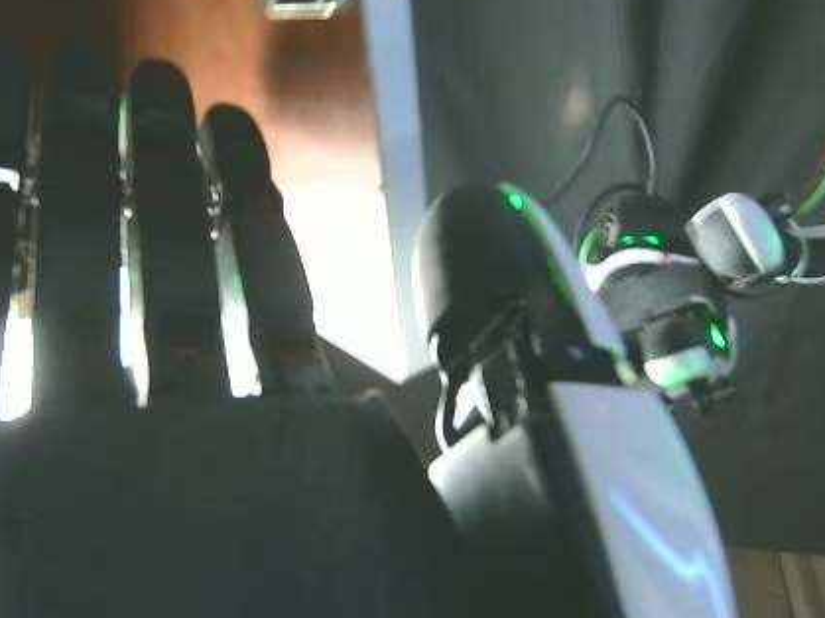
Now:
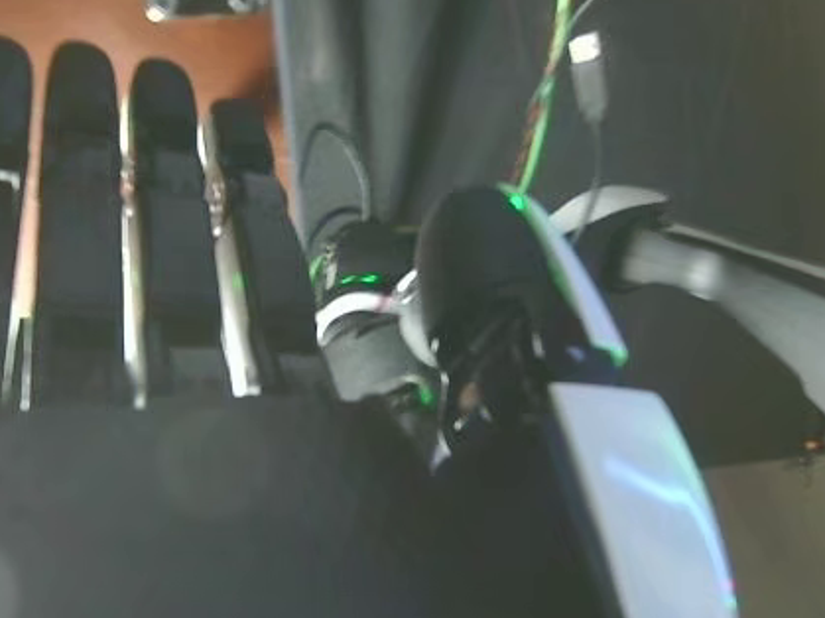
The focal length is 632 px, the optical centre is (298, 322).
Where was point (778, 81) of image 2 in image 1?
out of view
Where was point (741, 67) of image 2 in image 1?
out of view
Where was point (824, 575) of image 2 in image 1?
out of view
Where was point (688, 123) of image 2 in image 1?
out of view
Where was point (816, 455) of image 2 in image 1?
out of view
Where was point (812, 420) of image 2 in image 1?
out of view
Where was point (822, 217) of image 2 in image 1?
out of view
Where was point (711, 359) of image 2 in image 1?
out of view
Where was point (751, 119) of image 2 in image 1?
out of view
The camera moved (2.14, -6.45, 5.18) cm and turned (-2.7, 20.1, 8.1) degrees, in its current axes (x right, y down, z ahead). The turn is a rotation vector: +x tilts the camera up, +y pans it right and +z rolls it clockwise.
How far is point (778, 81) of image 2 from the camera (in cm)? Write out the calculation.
Same point in image 1: out of view, so can't triangulate
Depth by eye: about 73.5 cm
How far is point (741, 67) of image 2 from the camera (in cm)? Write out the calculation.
Same point in image 1: out of view, so can't triangulate
Depth by eye: about 72.4 cm
